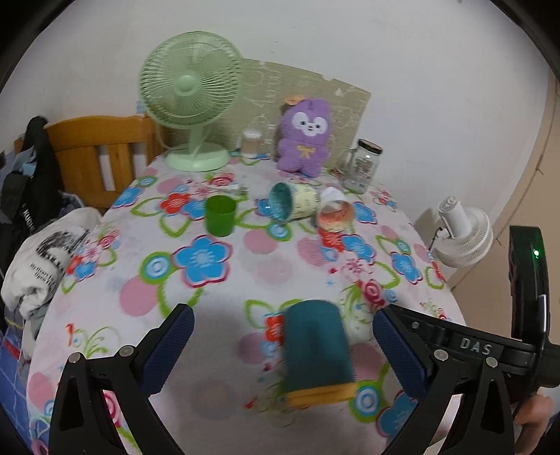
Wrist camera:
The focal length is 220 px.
- Give the pixel coordinates of a white fan.
= 461,238
- Find a teal cup and give the pixel.
= 316,350
- Find a green fan. Give the pixel, then the depth in centimetres.
= 190,94, 30.1 centimeters
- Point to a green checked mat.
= Can't see any green checked mat.
